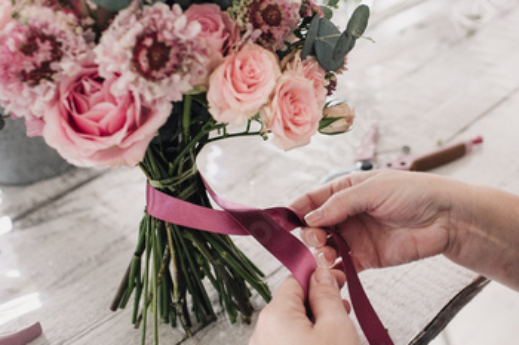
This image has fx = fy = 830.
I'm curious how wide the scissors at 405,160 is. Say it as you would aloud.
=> five centimetres
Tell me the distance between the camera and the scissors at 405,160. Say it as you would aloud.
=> eighty-four centimetres
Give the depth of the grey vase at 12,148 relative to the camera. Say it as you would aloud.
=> eighty-two centimetres
